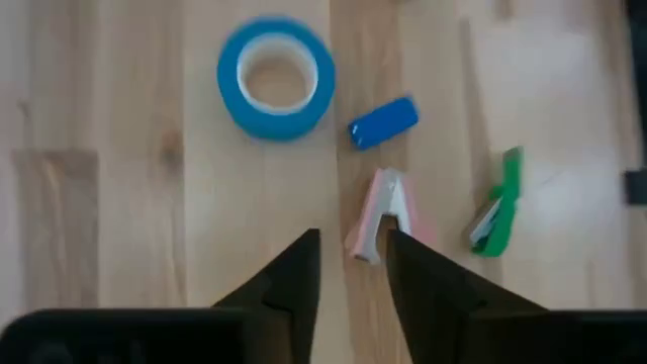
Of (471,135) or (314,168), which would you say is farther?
(471,135)

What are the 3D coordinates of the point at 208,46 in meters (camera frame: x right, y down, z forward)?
(-0.068, -0.081, 0.189)

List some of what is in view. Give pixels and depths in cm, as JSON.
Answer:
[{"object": "green stapler", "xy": [497, 206], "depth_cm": 20.1}, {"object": "small blue stapler", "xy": [384, 121], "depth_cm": 18.3}, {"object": "pink staple remover", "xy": [380, 211], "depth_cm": 18.6}]

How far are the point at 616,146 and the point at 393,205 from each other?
0.624 ft

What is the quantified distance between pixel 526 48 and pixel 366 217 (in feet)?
0.573

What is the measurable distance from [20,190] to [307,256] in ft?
0.564

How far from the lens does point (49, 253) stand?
0.165 meters

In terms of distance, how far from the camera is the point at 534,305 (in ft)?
0.201

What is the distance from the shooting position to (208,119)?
0.186m

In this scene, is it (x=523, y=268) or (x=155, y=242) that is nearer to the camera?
(x=155, y=242)

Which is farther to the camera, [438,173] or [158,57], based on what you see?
[438,173]

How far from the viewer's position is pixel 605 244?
0.232m

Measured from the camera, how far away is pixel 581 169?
23.3cm

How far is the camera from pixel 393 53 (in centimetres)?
21.2

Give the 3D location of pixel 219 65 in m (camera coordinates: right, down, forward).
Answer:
(-0.054, -0.061, 0.165)

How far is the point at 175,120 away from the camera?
0.598 ft

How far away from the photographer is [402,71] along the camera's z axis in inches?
8.34

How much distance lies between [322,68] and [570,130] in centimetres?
18.9
